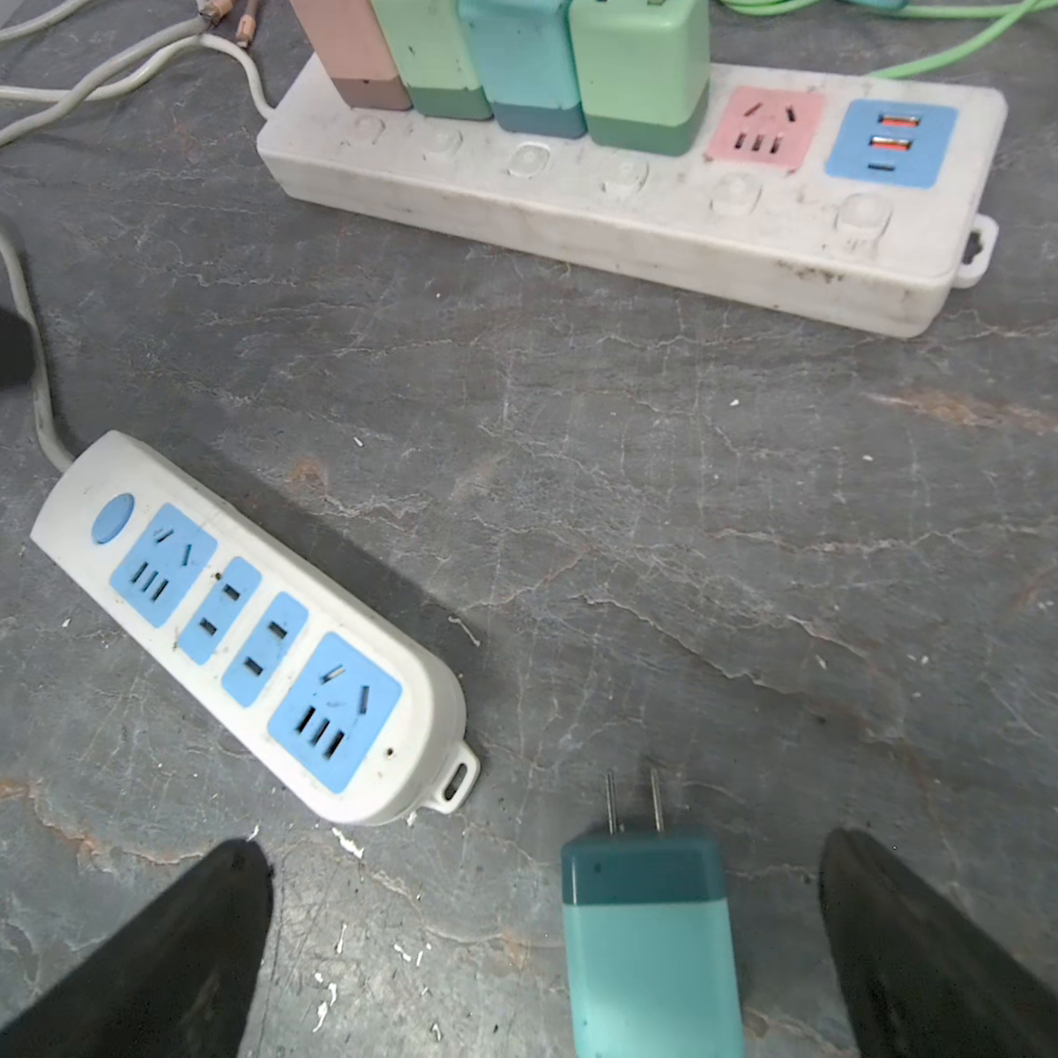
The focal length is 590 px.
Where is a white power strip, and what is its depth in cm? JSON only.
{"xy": [329, 692], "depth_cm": 18.1}
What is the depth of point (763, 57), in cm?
26.6
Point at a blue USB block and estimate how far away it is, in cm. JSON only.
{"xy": [523, 49], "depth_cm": 20.6}
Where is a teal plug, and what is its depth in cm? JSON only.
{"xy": [646, 923], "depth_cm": 14.6}
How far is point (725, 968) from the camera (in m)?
0.141
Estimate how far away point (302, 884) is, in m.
0.193
